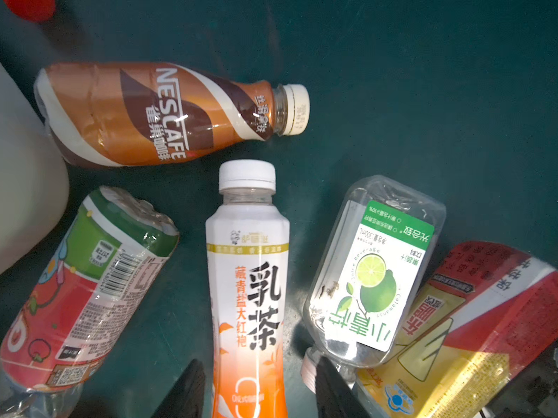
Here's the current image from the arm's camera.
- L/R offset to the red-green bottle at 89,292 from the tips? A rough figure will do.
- Left by 10 cm.
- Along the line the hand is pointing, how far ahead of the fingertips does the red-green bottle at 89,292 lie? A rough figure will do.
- 5 cm.
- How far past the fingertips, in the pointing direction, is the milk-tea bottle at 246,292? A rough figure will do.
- 4 cm.
